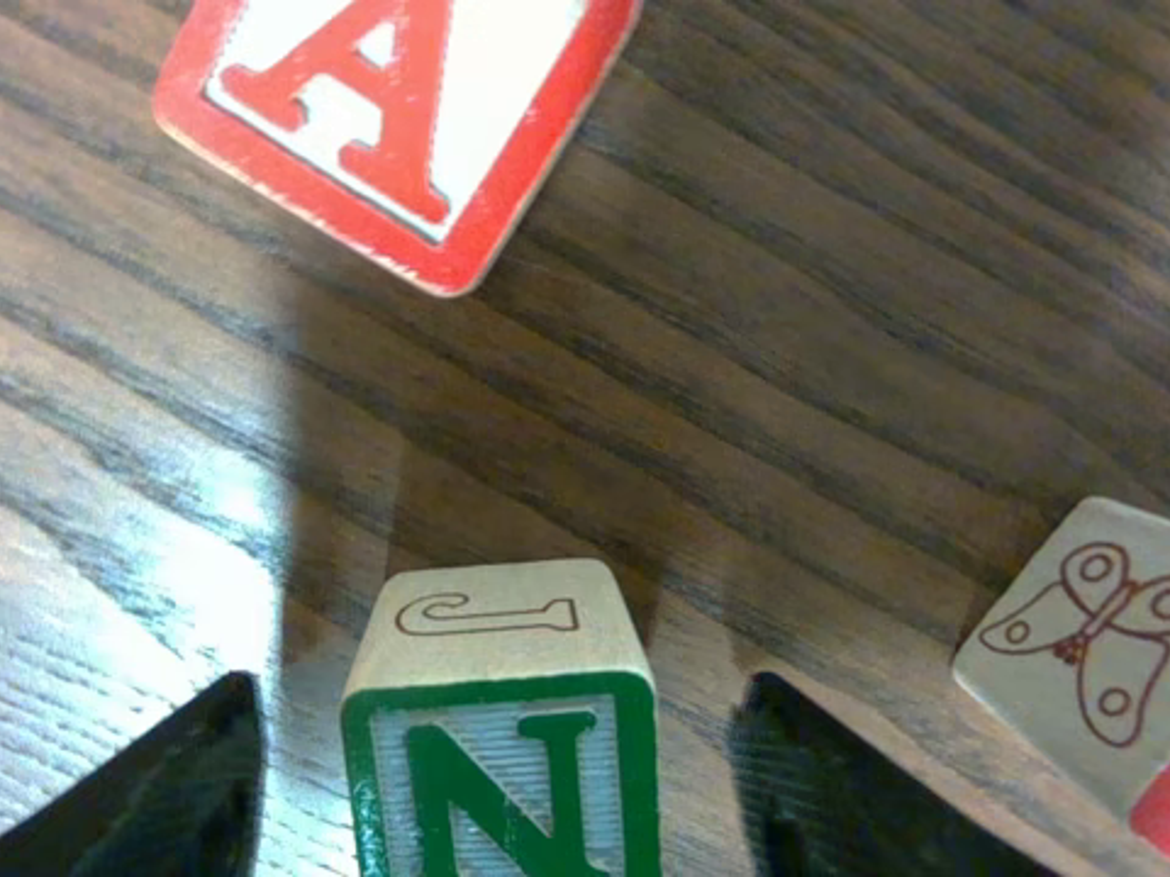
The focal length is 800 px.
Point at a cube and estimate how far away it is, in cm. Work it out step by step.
Pixel: (500, 690)
Edges: (342, 722), (654, 717)
Span in the image = √((654 - 342)² + (722 - 717)²) = 312 px
True span ≈ 2.9 cm
Depth = focal length × true span / span in the image = 800 × 2.9 / 312 = 7.4 cm
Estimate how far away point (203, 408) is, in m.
0.098
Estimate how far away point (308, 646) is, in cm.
10.4
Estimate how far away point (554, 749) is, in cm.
7.3
